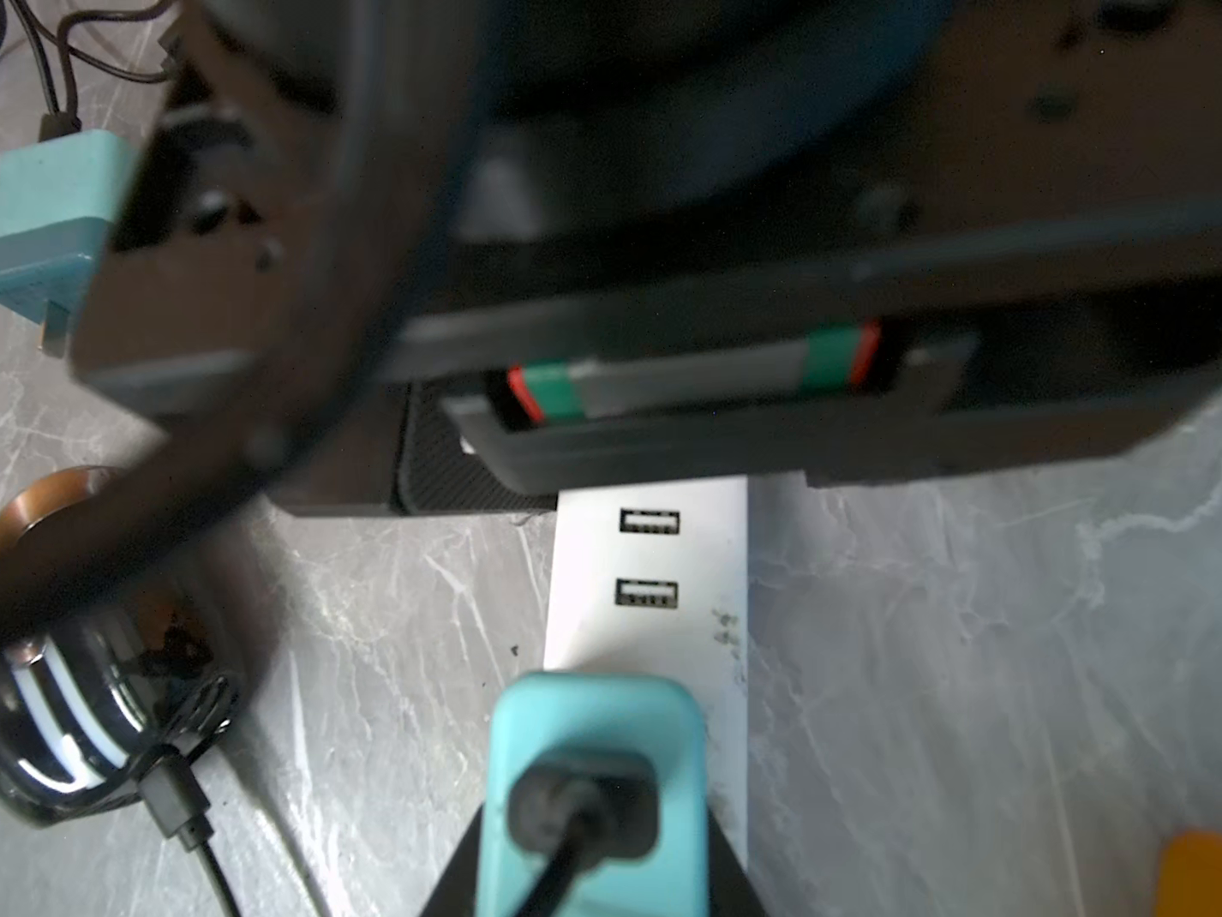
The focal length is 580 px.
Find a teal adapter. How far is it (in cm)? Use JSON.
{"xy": [59, 180], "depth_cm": 16.7}
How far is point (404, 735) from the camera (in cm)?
14.0
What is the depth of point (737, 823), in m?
0.09
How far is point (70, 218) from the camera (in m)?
0.16
